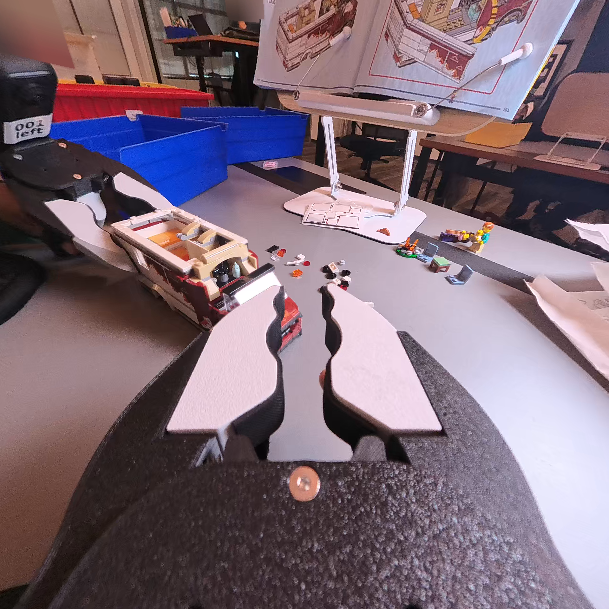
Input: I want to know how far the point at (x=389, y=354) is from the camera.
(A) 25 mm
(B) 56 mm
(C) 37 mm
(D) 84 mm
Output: (D)
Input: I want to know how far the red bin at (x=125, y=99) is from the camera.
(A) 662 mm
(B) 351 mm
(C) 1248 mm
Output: (A)
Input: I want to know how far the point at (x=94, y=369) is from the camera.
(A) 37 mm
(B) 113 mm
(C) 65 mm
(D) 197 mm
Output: (D)
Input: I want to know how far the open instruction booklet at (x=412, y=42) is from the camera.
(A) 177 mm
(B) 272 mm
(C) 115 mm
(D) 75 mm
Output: (B)
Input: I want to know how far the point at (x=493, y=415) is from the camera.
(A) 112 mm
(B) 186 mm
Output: (B)
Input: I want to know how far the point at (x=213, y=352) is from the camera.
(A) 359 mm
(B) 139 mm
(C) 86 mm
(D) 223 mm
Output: (C)
